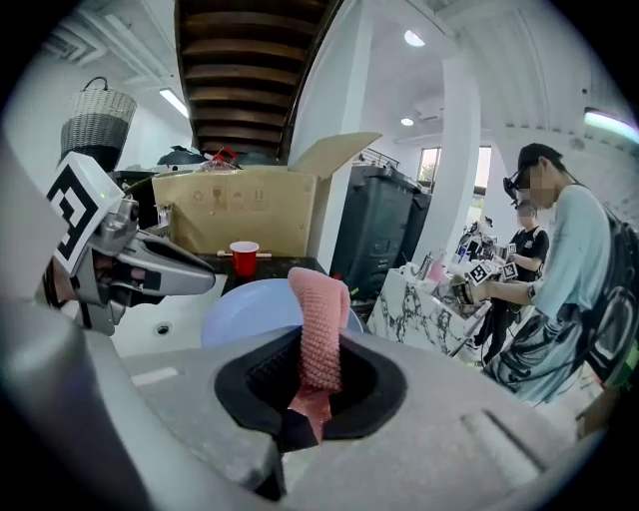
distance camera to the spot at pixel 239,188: 381 mm
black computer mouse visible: no
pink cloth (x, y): 319,321
